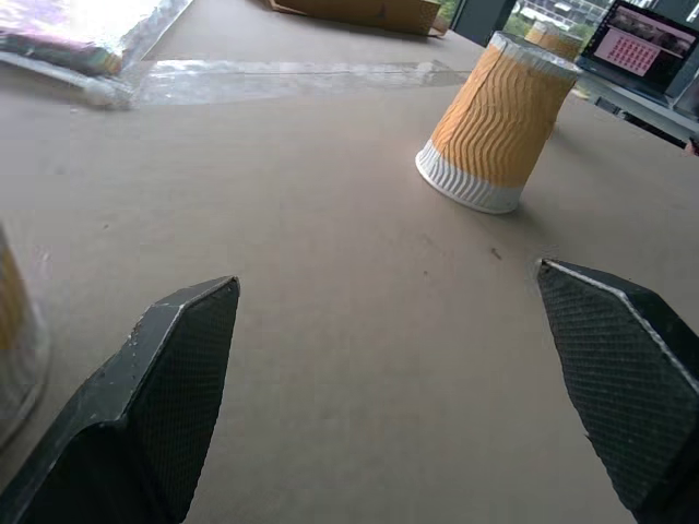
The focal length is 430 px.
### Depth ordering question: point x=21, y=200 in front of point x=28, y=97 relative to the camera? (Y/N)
Y

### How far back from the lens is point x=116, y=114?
20.6 cm

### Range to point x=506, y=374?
15.8 cm

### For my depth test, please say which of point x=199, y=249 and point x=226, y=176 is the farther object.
point x=226, y=176

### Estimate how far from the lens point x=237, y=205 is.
18.4 cm

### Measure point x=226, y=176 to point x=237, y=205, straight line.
2.3 cm

